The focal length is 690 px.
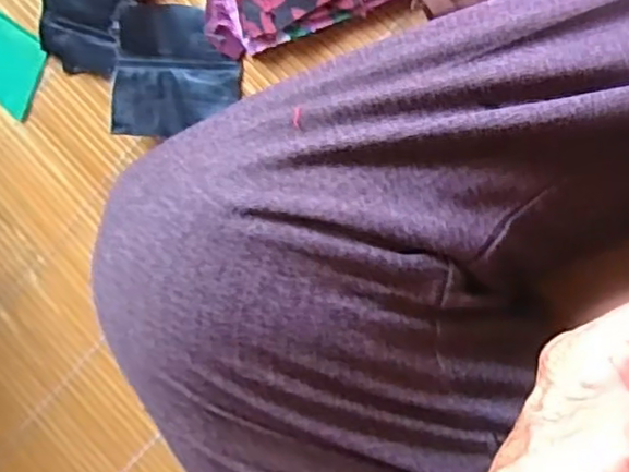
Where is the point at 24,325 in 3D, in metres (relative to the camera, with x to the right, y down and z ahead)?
(-0.174, 0.051, 0.496)

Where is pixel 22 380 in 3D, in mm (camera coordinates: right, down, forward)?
(-173, 84, 498)

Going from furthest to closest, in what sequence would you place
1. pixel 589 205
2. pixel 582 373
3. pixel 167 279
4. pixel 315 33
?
pixel 315 33 → pixel 589 205 → pixel 167 279 → pixel 582 373

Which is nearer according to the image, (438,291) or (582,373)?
(582,373)

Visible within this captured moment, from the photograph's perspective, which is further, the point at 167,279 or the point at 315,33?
the point at 315,33

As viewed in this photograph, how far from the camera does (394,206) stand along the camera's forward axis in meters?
0.239

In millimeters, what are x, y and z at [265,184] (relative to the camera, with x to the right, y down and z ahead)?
(-15, -18, 235)

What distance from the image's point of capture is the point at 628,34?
243mm

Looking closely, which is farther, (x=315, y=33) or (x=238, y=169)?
(x=315, y=33)

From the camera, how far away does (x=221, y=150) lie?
246 millimetres

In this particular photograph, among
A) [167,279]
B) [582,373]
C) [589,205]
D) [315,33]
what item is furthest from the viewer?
[315,33]

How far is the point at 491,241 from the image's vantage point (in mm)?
250

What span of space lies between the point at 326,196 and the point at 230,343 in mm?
55

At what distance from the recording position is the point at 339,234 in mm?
234

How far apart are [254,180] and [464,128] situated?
0.241 ft

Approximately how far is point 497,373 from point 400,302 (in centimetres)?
6.1

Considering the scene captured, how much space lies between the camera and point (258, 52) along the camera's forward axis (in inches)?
15.14

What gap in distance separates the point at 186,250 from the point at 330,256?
0.045m

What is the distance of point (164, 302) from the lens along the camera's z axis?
0.242 meters

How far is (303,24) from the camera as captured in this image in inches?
14.41

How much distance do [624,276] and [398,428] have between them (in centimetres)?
13.0

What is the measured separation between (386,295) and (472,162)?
5.6cm

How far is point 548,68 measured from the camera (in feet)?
0.792
